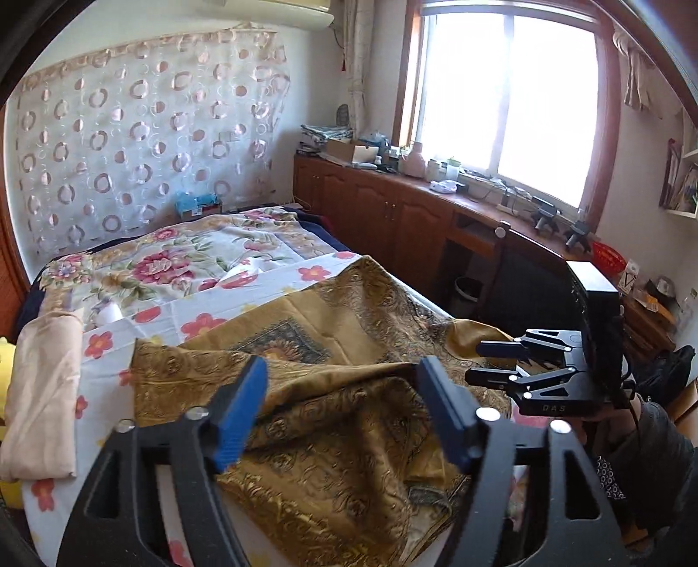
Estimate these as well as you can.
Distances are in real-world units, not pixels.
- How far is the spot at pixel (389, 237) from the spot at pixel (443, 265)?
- about 37.6 centimetres
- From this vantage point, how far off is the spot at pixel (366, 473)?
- about 17.8 centimetres
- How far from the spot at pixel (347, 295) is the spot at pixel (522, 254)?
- about 60.2 centimetres
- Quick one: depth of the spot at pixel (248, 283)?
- about 42.6 centimetres
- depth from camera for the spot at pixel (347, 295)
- about 39.5 centimetres
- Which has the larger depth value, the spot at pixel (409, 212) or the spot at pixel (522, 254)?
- the spot at pixel (409, 212)
